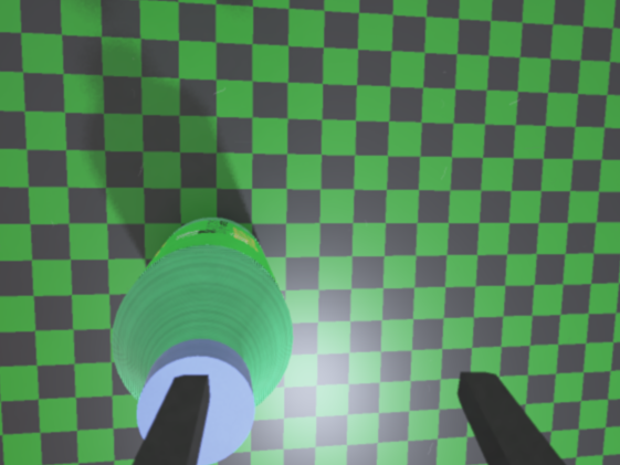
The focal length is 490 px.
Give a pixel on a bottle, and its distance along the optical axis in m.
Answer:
(206,308), 0.153 m

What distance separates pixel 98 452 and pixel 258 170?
19.9 centimetres

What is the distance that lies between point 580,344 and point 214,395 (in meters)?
0.308

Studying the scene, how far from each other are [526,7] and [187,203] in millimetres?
243

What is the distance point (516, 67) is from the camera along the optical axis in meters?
0.313

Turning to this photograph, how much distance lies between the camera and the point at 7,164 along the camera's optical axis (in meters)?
0.268

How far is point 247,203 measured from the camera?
0.967 ft

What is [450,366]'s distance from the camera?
33.3cm

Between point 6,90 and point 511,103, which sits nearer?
point 6,90

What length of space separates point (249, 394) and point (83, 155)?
0.205 metres

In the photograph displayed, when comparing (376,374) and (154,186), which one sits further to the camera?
(376,374)

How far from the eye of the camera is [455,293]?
1.070 ft

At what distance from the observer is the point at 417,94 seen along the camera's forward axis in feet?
0.997

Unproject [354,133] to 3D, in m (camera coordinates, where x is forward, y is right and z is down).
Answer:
(0.300, 0.027, -0.061)

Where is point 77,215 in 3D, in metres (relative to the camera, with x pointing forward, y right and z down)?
(0.279, -0.134, -0.010)

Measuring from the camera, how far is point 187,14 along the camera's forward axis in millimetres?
274

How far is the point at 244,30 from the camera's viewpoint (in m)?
0.281

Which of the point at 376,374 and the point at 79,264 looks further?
the point at 376,374
